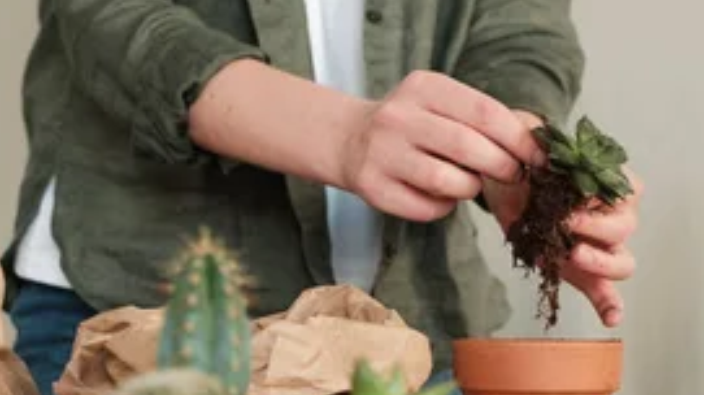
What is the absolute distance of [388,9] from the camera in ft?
4.27

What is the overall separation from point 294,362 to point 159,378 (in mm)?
282

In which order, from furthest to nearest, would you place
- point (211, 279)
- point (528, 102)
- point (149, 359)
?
point (528, 102) > point (149, 359) > point (211, 279)

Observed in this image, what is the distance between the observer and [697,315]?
2458 millimetres

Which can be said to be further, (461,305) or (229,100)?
(461,305)

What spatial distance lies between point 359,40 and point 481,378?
0.46m

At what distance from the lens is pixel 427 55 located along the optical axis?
1340 mm

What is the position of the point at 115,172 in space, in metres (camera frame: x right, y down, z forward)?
(-0.20, -0.02, 1.27)

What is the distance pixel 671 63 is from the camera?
7.95ft

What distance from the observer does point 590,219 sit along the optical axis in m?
1.05

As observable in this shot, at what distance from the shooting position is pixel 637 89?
2402mm

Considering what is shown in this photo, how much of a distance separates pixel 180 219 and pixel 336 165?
276 millimetres

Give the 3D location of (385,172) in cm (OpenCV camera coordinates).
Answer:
(2, -2, 101)

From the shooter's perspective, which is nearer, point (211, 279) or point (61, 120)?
point (211, 279)

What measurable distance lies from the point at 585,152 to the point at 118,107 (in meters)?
0.37

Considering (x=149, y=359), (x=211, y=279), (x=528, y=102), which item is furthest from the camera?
(x=528, y=102)

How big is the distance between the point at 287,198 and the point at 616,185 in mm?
388

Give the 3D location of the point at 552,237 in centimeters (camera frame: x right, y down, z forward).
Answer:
(14, 3, 105)

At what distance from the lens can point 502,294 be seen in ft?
4.69

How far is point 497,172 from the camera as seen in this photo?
1.00m

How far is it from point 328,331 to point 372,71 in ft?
1.52

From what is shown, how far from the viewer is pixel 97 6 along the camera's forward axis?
3.75ft

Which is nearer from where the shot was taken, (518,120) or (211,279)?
(211,279)
